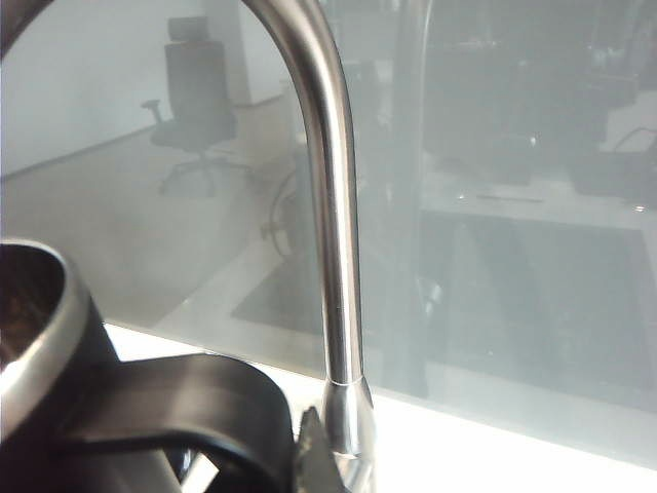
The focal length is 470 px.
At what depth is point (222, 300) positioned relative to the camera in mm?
422

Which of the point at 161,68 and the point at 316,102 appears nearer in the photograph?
the point at 316,102

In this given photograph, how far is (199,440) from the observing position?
6.6 centimetres

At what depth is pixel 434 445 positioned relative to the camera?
371 mm

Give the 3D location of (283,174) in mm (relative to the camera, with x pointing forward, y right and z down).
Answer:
(337, -37, -51)

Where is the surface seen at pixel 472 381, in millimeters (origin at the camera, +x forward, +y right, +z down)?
(357, 105, 104)

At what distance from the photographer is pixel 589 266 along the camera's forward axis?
0.28 meters

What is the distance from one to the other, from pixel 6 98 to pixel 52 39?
9.0 cm

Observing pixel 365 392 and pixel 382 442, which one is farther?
pixel 382 442

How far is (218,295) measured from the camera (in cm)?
42.1

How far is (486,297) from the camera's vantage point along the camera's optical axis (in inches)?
12.62

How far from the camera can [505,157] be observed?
274 millimetres

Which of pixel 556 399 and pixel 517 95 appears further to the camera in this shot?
pixel 556 399

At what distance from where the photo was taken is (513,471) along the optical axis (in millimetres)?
347

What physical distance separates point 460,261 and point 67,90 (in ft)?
1.11

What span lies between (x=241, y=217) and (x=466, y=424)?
244 mm

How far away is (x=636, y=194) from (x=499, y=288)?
0.10 metres

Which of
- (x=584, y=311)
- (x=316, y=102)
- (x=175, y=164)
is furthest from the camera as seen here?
(x=175, y=164)

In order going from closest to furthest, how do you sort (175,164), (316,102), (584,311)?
(316,102), (584,311), (175,164)

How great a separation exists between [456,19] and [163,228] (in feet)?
0.94

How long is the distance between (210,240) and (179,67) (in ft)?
0.45

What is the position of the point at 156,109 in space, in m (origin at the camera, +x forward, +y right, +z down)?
(0.356, -0.135, -0.103)

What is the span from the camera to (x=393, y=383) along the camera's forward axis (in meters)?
0.39
